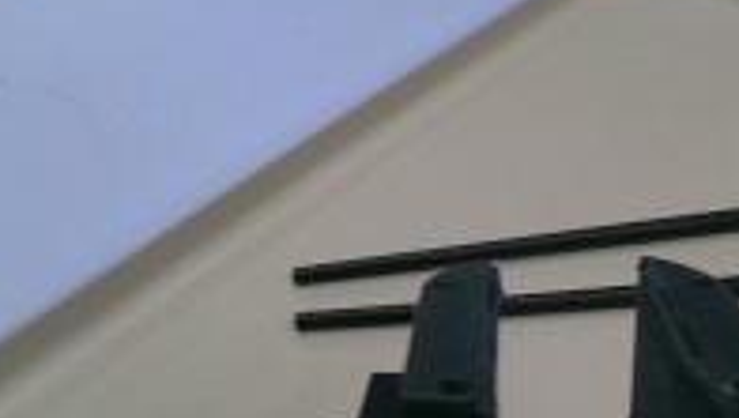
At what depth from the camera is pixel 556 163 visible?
0.249 metres

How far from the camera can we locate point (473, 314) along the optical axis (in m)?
0.091

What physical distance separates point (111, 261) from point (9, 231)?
0.050 meters

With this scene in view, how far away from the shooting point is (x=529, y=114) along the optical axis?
27.0 centimetres

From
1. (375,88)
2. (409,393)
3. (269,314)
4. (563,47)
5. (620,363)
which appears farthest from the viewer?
(563,47)

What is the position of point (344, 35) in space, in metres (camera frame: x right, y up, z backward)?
(-0.008, 0.065, -0.323)

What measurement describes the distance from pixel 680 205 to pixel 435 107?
89 millimetres

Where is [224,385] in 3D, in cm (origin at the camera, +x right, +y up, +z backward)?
(-3.4, -4.3, -20.0)

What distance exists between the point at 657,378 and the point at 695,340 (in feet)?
0.035

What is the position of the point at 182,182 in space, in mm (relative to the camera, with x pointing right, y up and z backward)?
(-56, 7, -265)

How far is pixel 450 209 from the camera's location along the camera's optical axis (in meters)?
0.238

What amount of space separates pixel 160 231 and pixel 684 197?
148 millimetres

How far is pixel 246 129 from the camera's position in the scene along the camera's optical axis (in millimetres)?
282

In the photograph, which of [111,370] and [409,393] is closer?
[409,393]

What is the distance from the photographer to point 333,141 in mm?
260

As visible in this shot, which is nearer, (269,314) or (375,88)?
(269,314)

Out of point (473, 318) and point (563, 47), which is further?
point (563, 47)

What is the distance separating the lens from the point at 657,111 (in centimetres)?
26.5

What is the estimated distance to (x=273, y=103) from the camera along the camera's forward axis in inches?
11.51

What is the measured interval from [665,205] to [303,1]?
7.11 inches

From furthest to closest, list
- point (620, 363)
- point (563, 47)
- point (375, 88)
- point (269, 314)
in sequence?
point (563, 47) → point (375, 88) → point (269, 314) → point (620, 363)

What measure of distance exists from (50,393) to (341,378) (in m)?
0.069

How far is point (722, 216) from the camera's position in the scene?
0.218 metres
